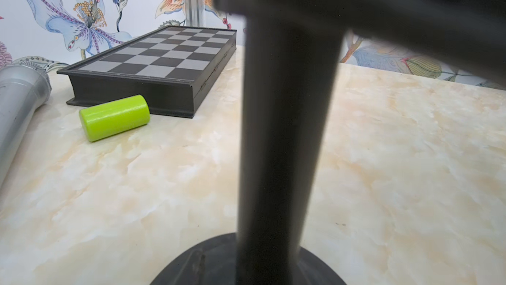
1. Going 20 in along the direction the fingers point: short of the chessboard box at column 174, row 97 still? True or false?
false
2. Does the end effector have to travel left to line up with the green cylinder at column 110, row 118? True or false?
true
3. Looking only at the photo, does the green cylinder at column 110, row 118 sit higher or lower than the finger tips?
higher
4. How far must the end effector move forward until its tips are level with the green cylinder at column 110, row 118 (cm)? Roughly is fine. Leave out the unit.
15
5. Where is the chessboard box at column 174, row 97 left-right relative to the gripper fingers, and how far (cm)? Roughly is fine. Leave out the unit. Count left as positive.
+8
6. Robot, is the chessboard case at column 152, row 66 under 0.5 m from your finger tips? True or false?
true
